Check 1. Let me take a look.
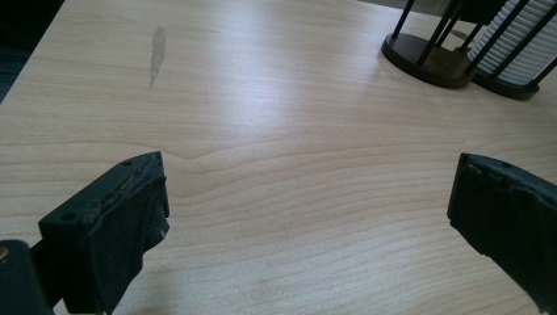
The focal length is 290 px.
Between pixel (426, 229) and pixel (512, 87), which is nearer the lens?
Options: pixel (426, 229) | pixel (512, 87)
pixel (426, 229)
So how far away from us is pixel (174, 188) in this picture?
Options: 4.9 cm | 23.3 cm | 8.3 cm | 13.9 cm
13.9 cm
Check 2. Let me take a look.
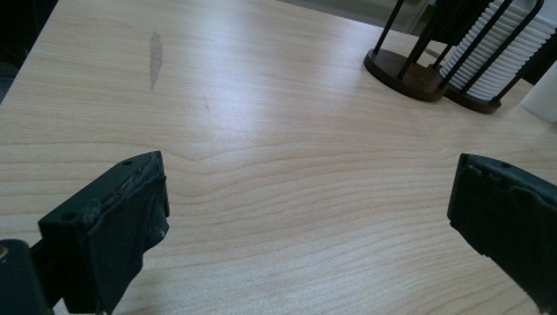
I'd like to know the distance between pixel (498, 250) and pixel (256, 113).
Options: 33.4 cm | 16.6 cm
16.6 cm
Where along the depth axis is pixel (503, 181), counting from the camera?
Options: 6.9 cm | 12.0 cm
6.9 cm
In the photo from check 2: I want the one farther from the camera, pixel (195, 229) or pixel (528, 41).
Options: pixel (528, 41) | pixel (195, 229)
pixel (528, 41)
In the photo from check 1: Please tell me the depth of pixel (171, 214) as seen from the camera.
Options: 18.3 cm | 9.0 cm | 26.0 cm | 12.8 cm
12.8 cm
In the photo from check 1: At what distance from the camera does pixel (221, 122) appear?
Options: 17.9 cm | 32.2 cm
17.9 cm
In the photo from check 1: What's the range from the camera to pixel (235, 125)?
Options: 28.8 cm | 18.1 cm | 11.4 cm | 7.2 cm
18.1 cm
